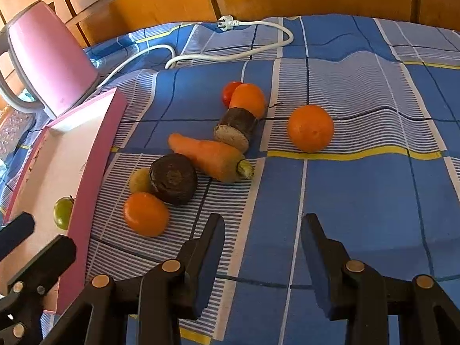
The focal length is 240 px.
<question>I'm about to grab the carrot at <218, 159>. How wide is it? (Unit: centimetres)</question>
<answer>It measures about 2.6 centimetres.</answer>
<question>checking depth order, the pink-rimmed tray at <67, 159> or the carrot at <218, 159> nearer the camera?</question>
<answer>The carrot sits closer.</answer>
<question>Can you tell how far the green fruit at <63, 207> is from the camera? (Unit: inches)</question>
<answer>The camera is 6.6 inches from the green fruit at <63, 207>.</answer>
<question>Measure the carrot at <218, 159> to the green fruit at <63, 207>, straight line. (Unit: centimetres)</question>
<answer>Roughly 16.2 centimetres in a straight line.</answer>
